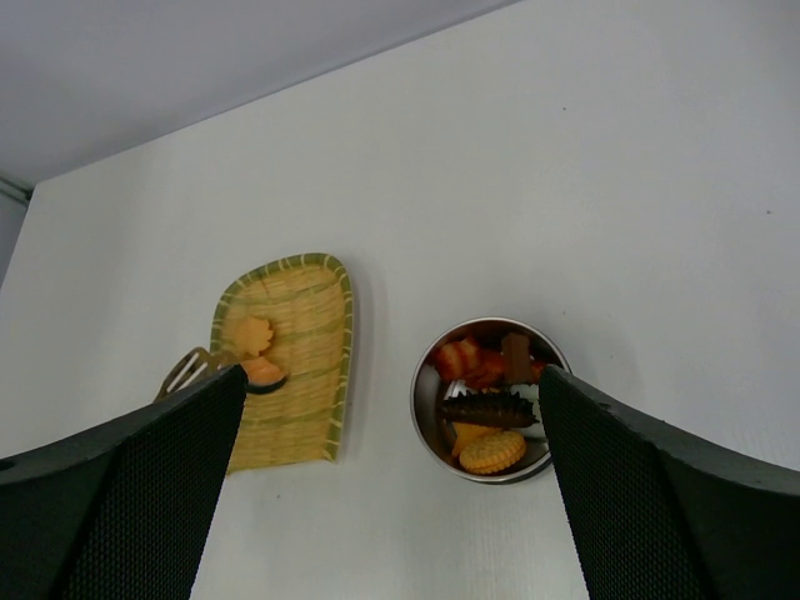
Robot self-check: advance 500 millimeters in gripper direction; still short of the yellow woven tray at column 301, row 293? No
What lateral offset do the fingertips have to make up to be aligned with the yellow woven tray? 98 millimeters to the left, more or less.
